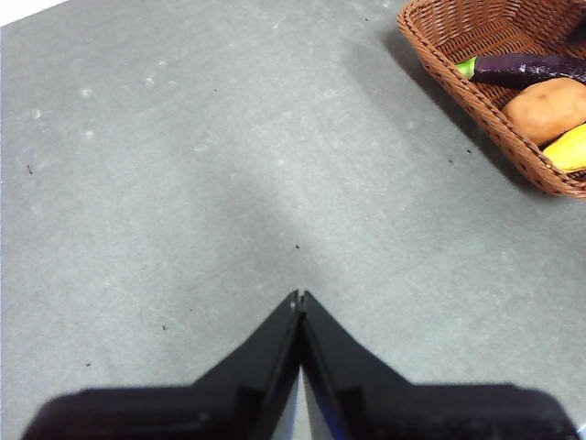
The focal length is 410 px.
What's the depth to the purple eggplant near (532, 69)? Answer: The camera is 18.0 in from the purple eggplant near (532, 69).
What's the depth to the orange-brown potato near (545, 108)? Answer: The camera is 16.4 in from the orange-brown potato near (545, 108).
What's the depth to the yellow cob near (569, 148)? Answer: The camera is 16.1 in from the yellow cob near (569, 148).
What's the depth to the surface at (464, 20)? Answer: The camera is 20.6 in from the surface at (464, 20).
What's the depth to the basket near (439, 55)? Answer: The camera is 17.5 in from the basket near (439, 55).
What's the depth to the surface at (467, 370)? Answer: The camera is 14.1 in from the surface at (467, 370).
